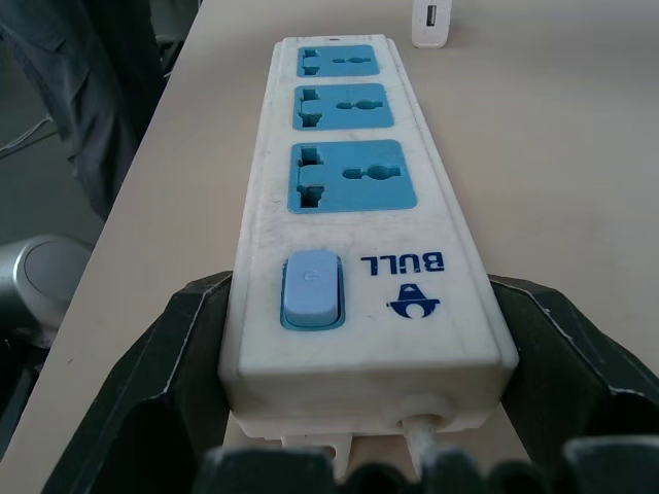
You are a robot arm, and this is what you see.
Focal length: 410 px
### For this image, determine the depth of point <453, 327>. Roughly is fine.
That's 7 cm.

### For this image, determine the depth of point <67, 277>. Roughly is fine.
That's 33 cm.

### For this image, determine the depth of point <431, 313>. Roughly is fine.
That's 8 cm.

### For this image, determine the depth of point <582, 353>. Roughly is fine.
That's 6 cm.

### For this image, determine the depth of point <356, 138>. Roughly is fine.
That's 12 cm.

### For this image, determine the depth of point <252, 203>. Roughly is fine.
That's 10 cm.

